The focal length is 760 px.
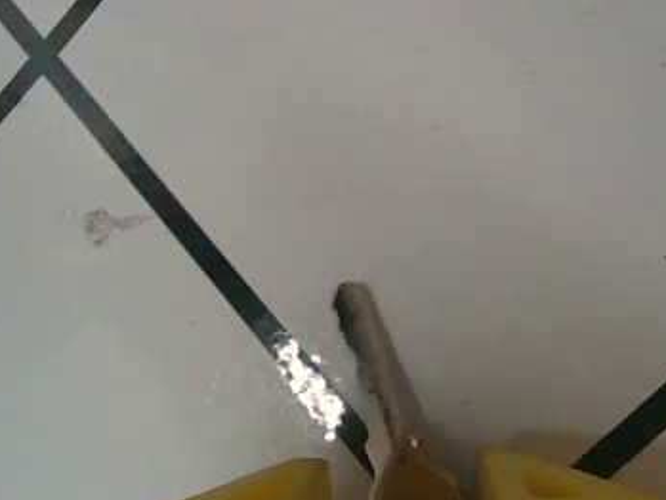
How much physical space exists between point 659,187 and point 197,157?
0.208 feet

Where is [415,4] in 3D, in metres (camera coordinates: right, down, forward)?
(0.011, -0.033, 0.100)

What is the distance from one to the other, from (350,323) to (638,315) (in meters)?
0.037

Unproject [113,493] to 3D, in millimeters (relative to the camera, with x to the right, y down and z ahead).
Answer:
(-32, 35, 114)

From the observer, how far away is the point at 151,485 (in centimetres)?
11.1

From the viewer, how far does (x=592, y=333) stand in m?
0.090

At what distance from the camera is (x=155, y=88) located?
11.4cm

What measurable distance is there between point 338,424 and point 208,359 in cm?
2.1

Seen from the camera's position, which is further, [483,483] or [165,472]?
[165,472]

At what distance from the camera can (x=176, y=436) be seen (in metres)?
0.110

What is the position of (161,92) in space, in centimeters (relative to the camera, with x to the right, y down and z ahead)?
(-2.6, -2.4, 11.3)

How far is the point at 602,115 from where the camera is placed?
0.090 meters

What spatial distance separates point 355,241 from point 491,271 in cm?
1.9

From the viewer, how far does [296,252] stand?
0.343 feet

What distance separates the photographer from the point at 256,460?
0.106 metres

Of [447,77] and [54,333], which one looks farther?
[54,333]

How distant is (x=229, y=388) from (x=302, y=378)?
11mm

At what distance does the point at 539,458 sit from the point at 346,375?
2.7 cm

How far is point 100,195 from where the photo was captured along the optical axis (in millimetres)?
117

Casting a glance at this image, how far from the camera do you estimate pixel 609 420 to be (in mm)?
89

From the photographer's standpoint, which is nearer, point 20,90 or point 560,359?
point 560,359
